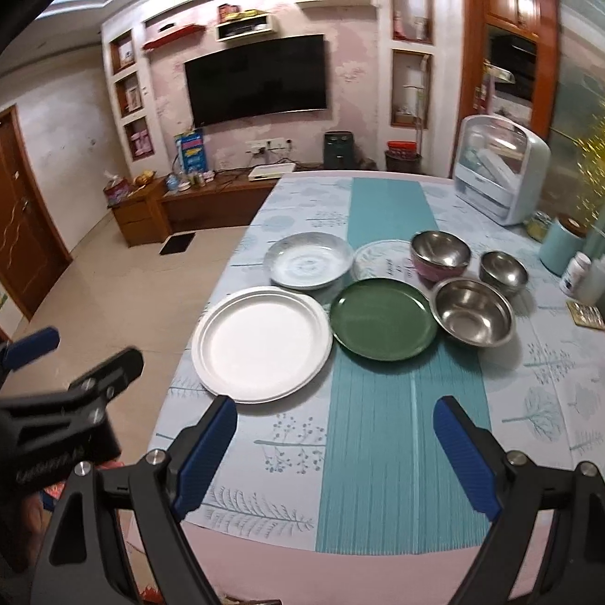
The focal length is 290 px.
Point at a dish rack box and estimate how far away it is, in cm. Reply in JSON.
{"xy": [501, 168], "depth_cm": 60.0}
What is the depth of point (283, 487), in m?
0.30
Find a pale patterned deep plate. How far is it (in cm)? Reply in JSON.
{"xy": [310, 261], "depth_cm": 57.5}
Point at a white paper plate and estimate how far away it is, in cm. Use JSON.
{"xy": [261, 342], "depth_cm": 44.6}
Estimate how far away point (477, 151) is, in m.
0.64
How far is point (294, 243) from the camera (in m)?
0.59
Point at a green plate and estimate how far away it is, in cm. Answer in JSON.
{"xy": [383, 318], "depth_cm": 46.5}
